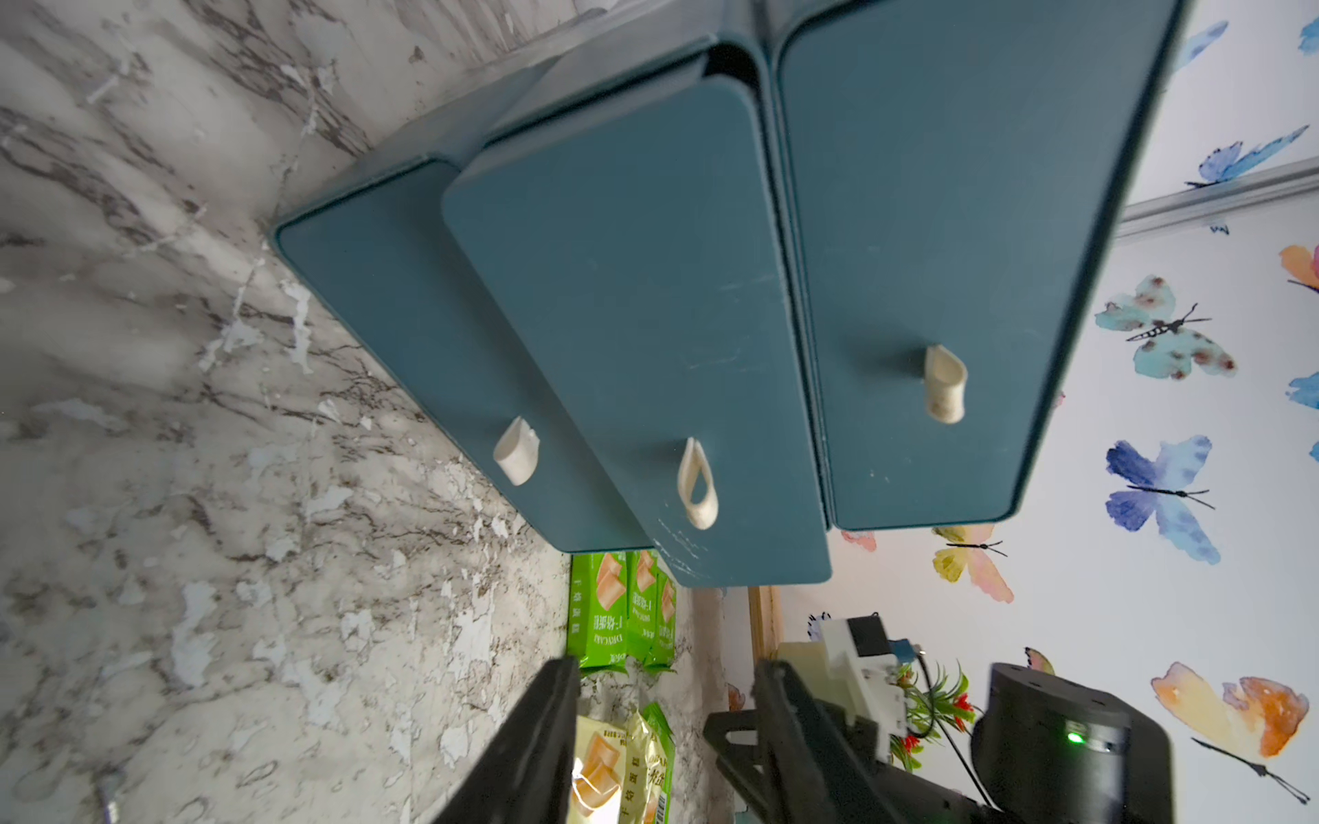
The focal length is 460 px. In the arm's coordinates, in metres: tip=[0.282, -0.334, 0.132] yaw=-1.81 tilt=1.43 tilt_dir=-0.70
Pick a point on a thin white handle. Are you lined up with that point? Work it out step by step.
Thin white handle: at (703, 513)
Spot straight below the gripper: (258, 702)
Offset right in the image ≈ 0.027 m
Offset up in the image ≈ 0.047 m
Image right, in the arm's axes = (cos(yaw), sin(yaw)) = (cos(-1.81), sin(-1.81)) = (-0.237, -0.972)
Image up, in the arm's axes = (-sin(yaw), cos(yaw)) = (0.972, -0.237)
Move = offset right × image right + offset up × image up = 0.027 × (-0.237, -0.972) + 0.047 × (0.972, -0.237) = (0.039, -0.037) m
Goal = tip + move = (0.282, -0.334) + (0.039, -0.037) = (0.321, -0.371) m
Length of the move = √(0.039² + (-0.037)²) = 0.054 m
Lined up (within 0.02 m)? 0.054 ≥ 0.02, so no
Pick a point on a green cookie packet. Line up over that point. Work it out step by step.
Green cookie packet: at (598, 605)
Spot straight below the gripper: (258, 702)
Offset right in the image ≈ 0.158 m
Offset up in the image ≈ 0.062 m
Image right, in the arm's axes = (cos(yaw), sin(yaw)) = (cos(-1.81), sin(-1.81)) = (-0.237, -0.972)
Image up, in the arm's axes = (-sin(yaw), cos(yaw)) = (0.972, -0.237)
Move = offset right × image right + offset up × image up = 0.158 × (-0.237, -0.972) + 0.062 × (0.972, -0.237) = (0.023, -0.168) m
Goal = tip + move = (0.282, -0.334) + (0.023, -0.168) = (0.305, -0.502) m
Length of the move = √(0.023² + (-0.168)²) = 0.170 m
Already lined up (within 0.02 m)? 0.170 ≥ 0.02, so no
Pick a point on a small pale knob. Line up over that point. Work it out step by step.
Small pale knob: at (519, 444)
Spot straight below the gripper: (258, 702)
Offset right in the image ≈ 0.021 m
Offset up in the image ≈ 0.079 m
Image right, in the arm's axes = (cos(yaw), sin(yaw)) = (cos(-1.81), sin(-1.81)) = (-0.237, -0.972)
Image up, in the arm's axes = (-sin(yaw), cos(yaw)) = (0.972, -0.237)
Move = offset right × image right + offset up × image up = 0.021 × (-0.237, -0.972) + 0.079 × (0.972, -0.237) = (0.072, -0.039) m
Goal = tip + move = (0.282, -0.334) + (0.072, -0.039) = (0.354, -0.373) m
Length of the move = √(0.072² + (-0.039)²) = 0.082 m
Already lined up (within 0.02 m)? 0.082 ≥ 0.02, so no
